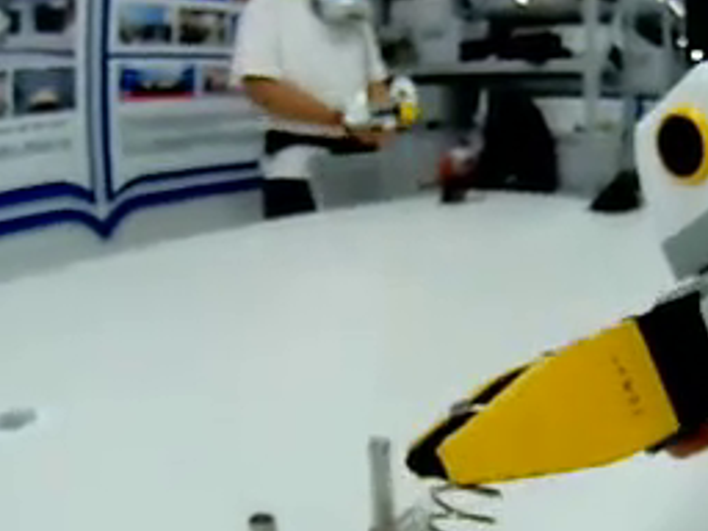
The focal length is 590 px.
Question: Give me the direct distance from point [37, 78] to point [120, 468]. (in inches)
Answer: ~80.1 inches

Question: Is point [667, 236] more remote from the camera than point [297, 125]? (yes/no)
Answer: no

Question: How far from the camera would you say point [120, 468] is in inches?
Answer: ~14.1 inches

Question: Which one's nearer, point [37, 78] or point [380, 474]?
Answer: point [380, 474]

